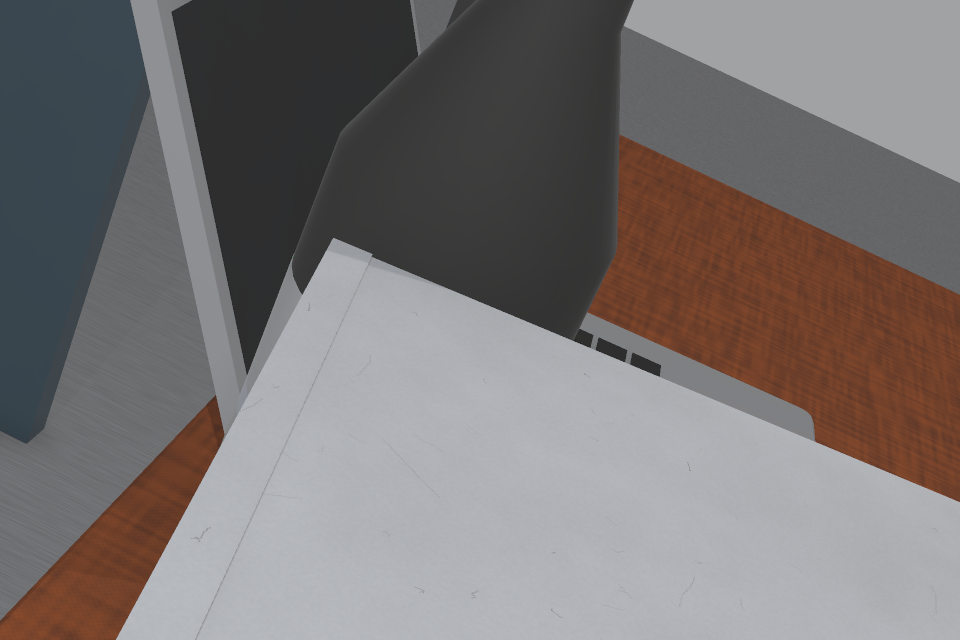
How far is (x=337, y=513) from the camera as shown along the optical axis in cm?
25.1

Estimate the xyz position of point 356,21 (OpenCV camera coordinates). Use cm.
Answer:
(-5.3, -12.7, 63.8)

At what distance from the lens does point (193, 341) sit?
6.876 ft

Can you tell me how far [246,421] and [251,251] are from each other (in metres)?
0.237

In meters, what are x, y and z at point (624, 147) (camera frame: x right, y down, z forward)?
(0.108, -0.128, 1.115)

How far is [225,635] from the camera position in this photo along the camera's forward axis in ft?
0.702

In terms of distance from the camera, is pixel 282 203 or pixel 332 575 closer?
pixel 332 575

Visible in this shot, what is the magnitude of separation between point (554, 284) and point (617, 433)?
0.054 m

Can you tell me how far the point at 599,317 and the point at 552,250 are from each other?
0.474 m

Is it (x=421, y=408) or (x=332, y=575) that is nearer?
(x=332, y=575)

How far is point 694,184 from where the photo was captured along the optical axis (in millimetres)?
1103

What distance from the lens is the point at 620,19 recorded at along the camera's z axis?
1.152 feet

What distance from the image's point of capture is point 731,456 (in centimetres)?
32.7

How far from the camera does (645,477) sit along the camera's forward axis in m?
0.304

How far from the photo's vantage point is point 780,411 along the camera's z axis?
0.778m

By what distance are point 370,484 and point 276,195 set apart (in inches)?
10.83

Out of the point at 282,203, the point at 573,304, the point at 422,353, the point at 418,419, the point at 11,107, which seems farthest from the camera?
the point at 11,107

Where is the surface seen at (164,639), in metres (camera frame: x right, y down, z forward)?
(-0.044, 0.044, 0.208)

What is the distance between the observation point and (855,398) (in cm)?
86.7

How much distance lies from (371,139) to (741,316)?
1.912 feet

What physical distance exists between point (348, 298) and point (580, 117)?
7.3cm

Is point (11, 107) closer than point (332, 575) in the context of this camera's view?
No

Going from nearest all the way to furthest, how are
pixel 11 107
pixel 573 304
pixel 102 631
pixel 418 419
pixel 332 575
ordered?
pixel 332 575 → pixel 418 419 → pixel 573 304 → pixel 102 631 → pixel 11 107
